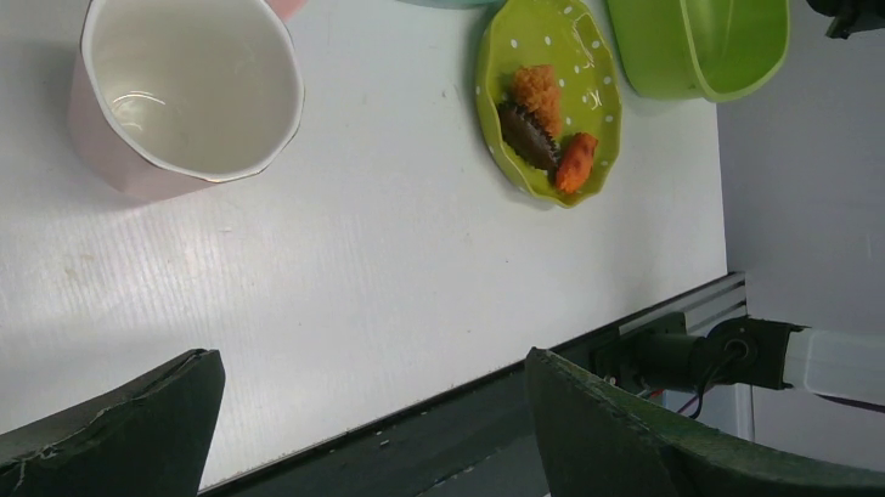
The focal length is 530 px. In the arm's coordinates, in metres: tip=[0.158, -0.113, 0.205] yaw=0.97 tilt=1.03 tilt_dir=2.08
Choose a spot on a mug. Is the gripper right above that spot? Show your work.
Mug: at (189, 90)
Spot straight below the gripper: (177, 327)
Gap right in the picture ≈ -0.005 m (measured in the arm's xy plane; from this camera angle, the point appears right of the landing spot)
Gap up in the picture ≈ 0.124 m
Picture right, in the arm's axes = (cos(yaw), sin(yaw)) = (cos(0.97), sin(0.97)) = (0.565, 0.825)
Picture up, in the arm's axes = (-sin(yaw), cos(yaw)) = (-0.825, 0.565)
Move = gap right × picture right + gap up × picture up = -0.005 × (0.565, 0.825) + 0.124 × (-0.825, 0.565) = (-0.105, 0.066) m
Goal = tip + move = (0.158, -0.113) + (-0.105, 0.066) = (0.053, -0.047) m
Distance to move = √((-0.105)² + 0.066²) = 0.124 m
Lined up (within 0.02 m)? 0.124 ≥ 0.02, so no
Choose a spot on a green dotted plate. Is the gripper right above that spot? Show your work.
Green dotted plate: at (542, 33)
Spot straight below the gripper: (177, 327)
Gap right in the picture ≈ 0.313 m
Gap up in the picture ≈ 0.254 m
Picture right, in the arm's axes = (cos(yaw), sin(yaw)) = (cos(0.97), sin(0.97)) = (0.565, 0.825)
Picture up, in the arm's axes = (-sin(yaw), cos(yaw)) = (-0.825, 0.565)
Move = gap right × picture right + gap up × picture up = 0.313 × (0.565, 0.825) + 0.254 × (-0.825, 0.565) = (-0.033, 0.402) m
Goal = tip + move = (0.158, -0.113) + (-0.033, 0.402) = (0.125, 0.289) m
Distance to move = √((-0.033)² + 0.402²) = 0.403 m
Lined up (within 0.02 m)? 0.403 ≥ 0.02, so no
